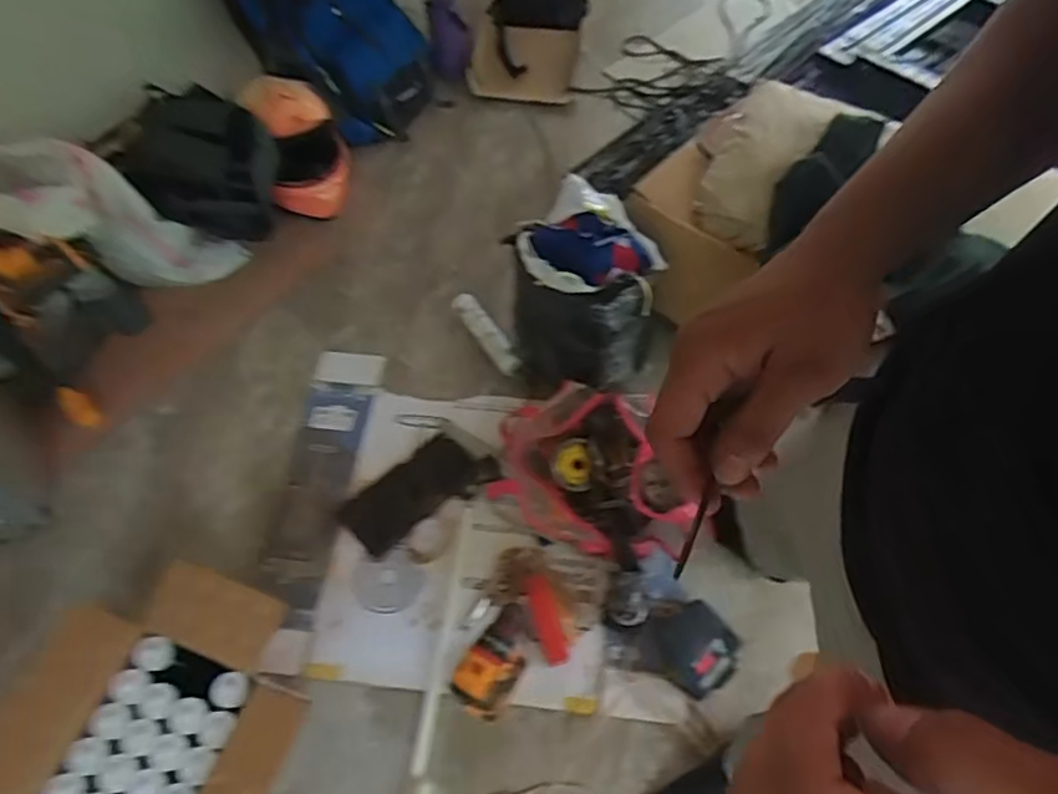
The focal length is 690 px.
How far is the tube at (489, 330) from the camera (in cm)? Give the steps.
Edges: (457, 295), (517, 371)
Actual size ≈ 21.1 cm
Apparent size = √((517 - 457)² + (371 - 295)²) = 97 px
Depth = focal length × actual size / apparent size = 690 × 21.1 / 97 = 150.1 cm
